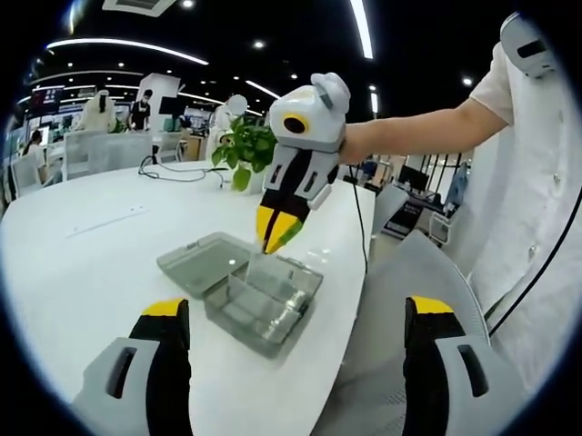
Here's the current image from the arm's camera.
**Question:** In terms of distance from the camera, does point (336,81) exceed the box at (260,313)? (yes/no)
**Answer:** no

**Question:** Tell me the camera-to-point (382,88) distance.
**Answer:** approx. 131.1 inches

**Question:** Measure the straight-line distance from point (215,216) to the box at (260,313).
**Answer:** approx. 13.7 inches

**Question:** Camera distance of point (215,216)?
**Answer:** approx. 19.9 inches

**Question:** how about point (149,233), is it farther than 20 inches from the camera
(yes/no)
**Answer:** no

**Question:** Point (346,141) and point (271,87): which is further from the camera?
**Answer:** point (271,87)

